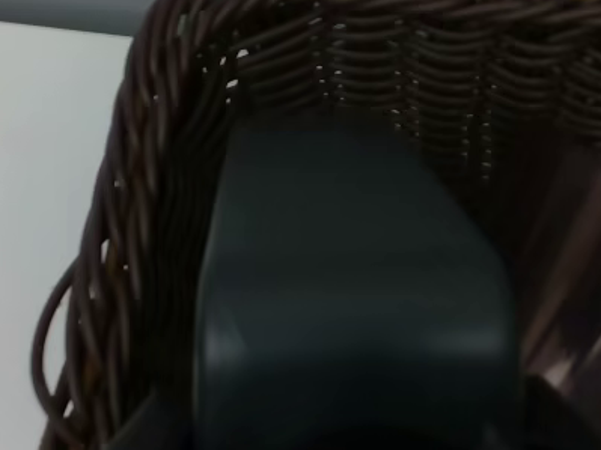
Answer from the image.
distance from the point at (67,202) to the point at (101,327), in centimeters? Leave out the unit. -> 10.6
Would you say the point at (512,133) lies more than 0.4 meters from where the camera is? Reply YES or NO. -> NO
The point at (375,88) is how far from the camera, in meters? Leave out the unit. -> 0.276
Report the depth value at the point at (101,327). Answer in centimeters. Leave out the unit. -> 21.6
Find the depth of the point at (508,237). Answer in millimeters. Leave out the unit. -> 285
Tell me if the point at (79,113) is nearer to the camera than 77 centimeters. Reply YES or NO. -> YES
